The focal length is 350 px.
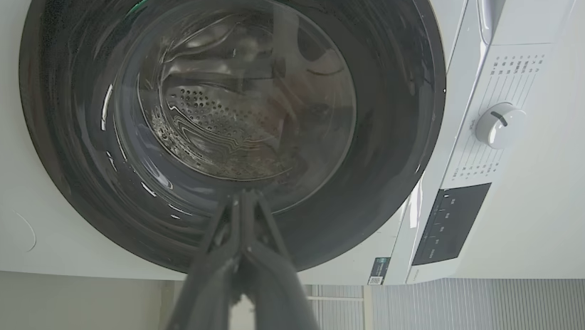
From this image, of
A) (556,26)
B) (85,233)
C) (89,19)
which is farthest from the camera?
(85,233)

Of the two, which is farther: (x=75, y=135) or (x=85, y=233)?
(x=85, y=233)

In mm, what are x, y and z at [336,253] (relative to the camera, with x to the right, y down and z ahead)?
(63, 129, 515)

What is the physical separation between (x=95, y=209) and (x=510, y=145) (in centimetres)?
57.1

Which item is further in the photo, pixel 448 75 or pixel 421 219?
pixel 421 219

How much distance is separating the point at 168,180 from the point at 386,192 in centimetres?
31.5

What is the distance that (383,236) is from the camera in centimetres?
56.2

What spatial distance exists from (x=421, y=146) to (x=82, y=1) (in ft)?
1.35

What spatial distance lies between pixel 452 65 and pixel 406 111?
0.08 metres

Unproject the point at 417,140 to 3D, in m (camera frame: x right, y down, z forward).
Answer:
(0.147, -0.028, 0.438)

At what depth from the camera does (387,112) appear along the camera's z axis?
43.0cm

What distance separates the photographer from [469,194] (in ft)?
1.80

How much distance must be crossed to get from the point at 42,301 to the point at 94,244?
1.250 ft

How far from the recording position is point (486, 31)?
0.42 meters

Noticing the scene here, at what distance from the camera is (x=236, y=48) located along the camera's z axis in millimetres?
450

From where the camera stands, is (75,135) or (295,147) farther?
(295,147)

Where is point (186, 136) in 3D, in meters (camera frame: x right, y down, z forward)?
(-0.161, -0.043, 0.516)

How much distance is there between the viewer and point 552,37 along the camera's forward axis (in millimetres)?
439

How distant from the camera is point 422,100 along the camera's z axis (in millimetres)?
415

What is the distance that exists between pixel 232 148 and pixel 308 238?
17.6cm

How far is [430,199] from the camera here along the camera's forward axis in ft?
1.76

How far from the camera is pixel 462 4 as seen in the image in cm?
39.9

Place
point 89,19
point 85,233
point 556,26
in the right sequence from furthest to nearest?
point 85,233 > point 556,26 > point 89,19
